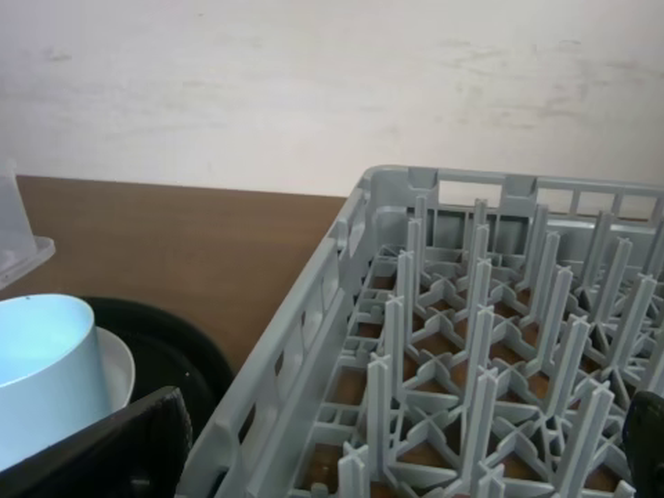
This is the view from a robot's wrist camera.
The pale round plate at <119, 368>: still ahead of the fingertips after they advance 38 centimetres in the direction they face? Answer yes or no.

no

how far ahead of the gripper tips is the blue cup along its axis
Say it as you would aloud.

nine centimetres

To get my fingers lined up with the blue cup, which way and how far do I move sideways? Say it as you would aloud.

left: seventeen centimetres

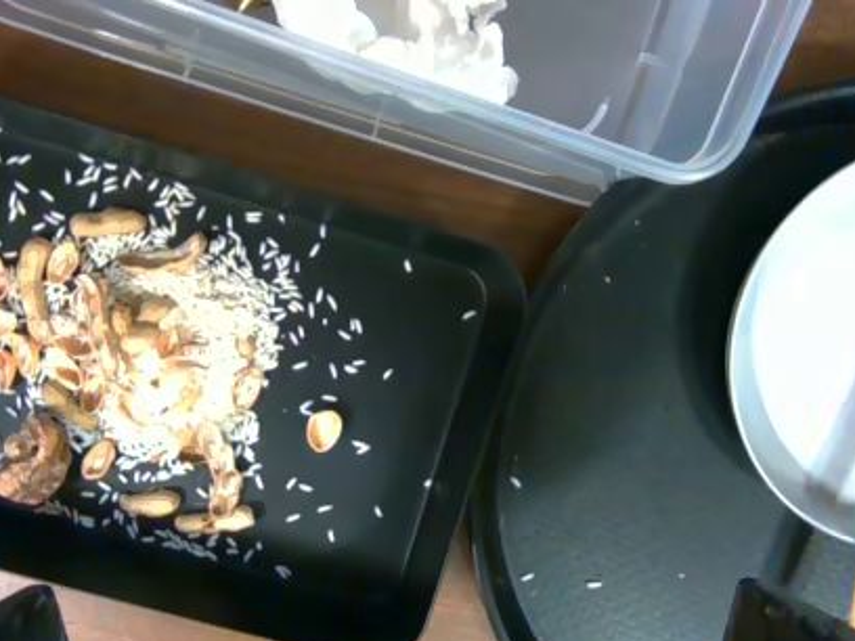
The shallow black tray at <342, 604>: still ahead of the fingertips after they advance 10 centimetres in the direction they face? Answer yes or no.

yes

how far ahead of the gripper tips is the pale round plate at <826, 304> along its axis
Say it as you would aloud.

twenty-three centimetres

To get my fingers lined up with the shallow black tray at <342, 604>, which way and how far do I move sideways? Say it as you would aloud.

left: three centimetres

